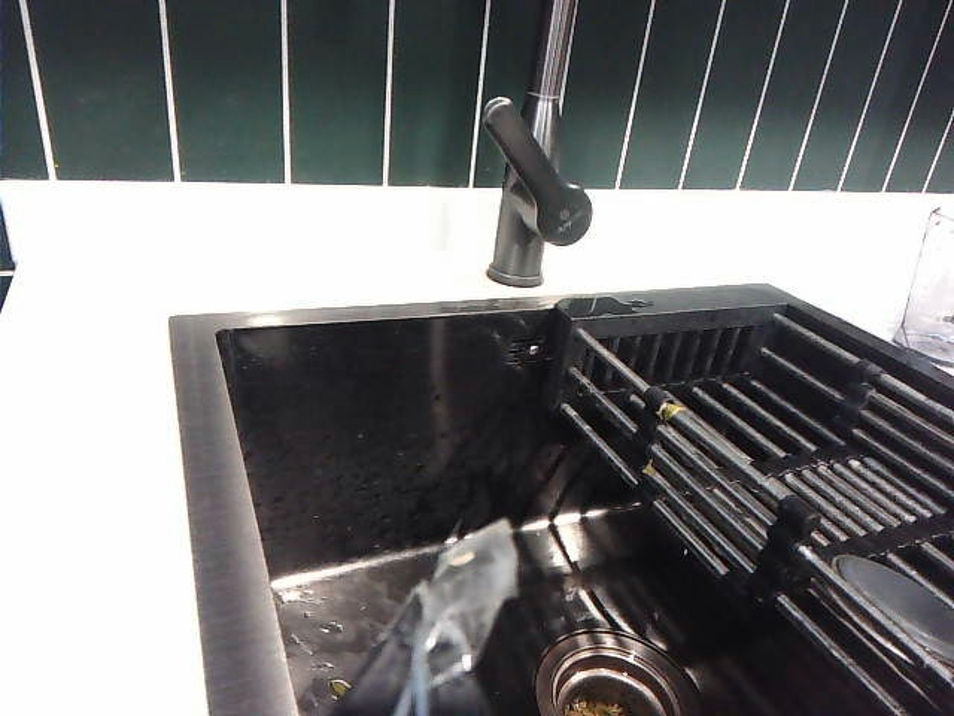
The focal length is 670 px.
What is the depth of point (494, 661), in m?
0.473
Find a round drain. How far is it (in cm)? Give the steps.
Location: (614, 680)
Endpoints: (537, 673), (684, 673)
Size in pixels = 684 - 537 = 147 px
Actual size: about 10.4 cm
Distance = focal length * actual size / size in pixels = 670 * 10.4 / 147 = 47.4 cm
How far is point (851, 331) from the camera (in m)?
0.527
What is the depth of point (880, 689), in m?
0.293
